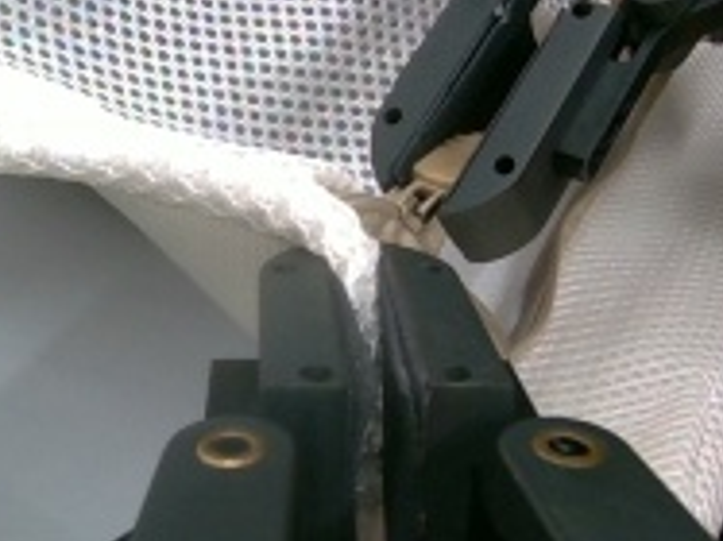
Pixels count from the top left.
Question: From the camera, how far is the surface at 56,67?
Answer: About 18.2 cm

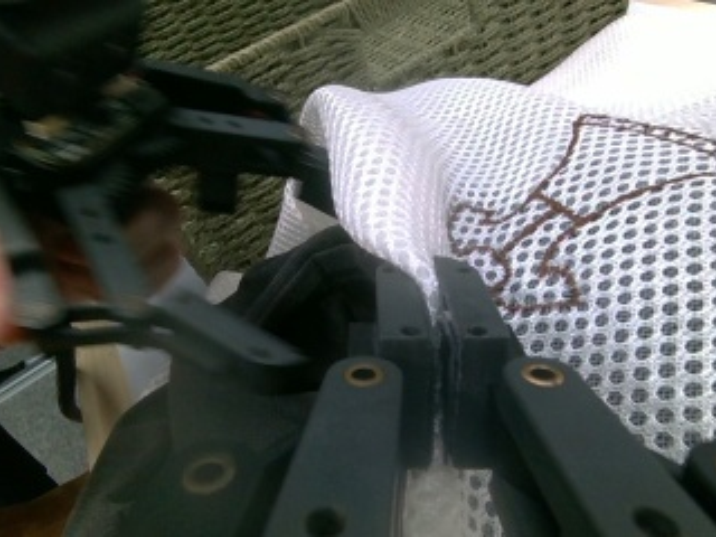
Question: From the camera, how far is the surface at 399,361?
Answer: About 7.6 cm

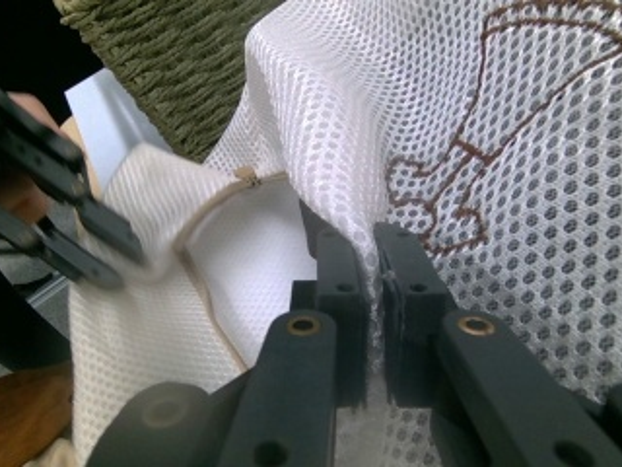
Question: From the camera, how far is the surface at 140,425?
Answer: About 5.3 cm

